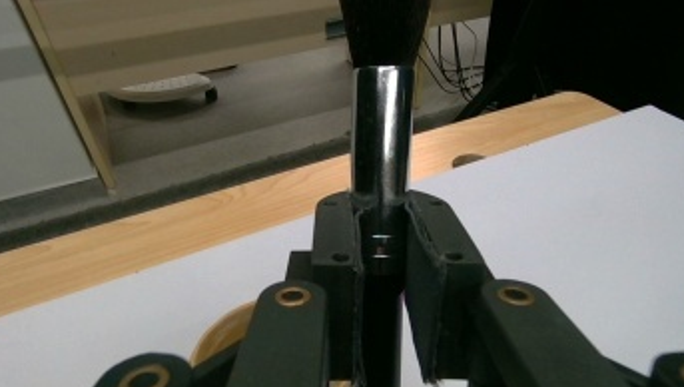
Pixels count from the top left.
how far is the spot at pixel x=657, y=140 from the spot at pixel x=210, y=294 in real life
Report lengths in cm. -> 48.7 cm.
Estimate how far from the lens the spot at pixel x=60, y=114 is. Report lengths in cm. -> 119.4 cm.
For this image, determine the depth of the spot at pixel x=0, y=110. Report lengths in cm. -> 111.8 cm.
